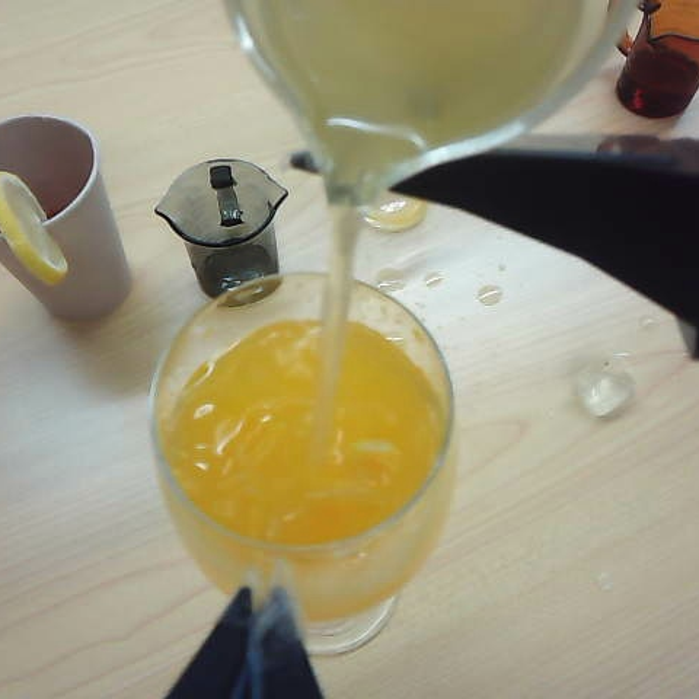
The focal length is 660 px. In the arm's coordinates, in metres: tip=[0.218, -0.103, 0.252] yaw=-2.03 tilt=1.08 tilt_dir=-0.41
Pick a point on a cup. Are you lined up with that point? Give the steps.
Cup: at (50, 152)
Spot straight below the gripper: below the image
Offset right in the image ≈ -0.146 m
Offset up in the image ≈ 0.251 m
Image right, in the arm's axes = (cos(yaw), sin(yaw)) = (cos(-2.03), sin(-2.03)) = (-0.443, -0.896)
Image up, in the arm's axes = (-sin(yaw), cos(yaw)) = (0.896, -0.443)
Move = offset right * image right + offset up * image up = -0.146 * (-0.443, -0.896) + 0.251 * (0.896, -0.443) = (0.290, 0.020) m
Target = tip + move = (0.218, -0.103) + (0.290, 0.020) = (0.508, -0.083) m
Distance to move = sqrt(0.290^2 + 0.020^2) = 0.291 m
Lined up (within 0.02 m)? 0.291 >= 0.02, so no
